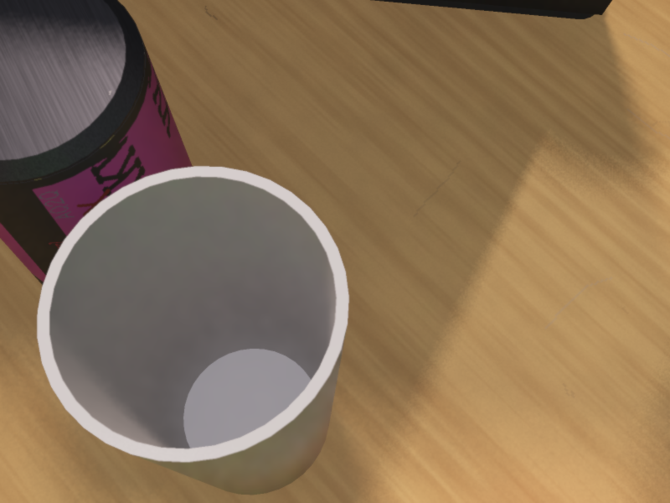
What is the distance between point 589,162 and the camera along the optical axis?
0.373m

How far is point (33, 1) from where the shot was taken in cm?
26.5

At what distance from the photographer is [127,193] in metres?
0.250

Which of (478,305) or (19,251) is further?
(478,305)

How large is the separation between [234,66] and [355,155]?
0.065m

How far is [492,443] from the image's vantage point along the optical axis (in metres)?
0.332

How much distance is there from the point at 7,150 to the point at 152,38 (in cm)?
17.3

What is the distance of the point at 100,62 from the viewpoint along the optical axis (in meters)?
0.255

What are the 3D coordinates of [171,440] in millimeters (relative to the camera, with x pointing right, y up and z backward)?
(-52, -60, -310)

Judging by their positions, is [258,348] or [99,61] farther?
[258,348]

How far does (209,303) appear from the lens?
1.022 ft

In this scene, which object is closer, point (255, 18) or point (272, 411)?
point (272, 411)

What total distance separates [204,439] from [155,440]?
0.167 ft

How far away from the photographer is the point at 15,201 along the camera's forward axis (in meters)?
0.257

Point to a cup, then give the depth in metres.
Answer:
(199, 326), 0.320 metres

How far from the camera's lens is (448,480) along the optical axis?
328 millimetres

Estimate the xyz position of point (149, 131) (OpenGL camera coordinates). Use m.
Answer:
(-0.051, 0.033, -0.270)

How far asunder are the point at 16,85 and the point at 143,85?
3.3cm
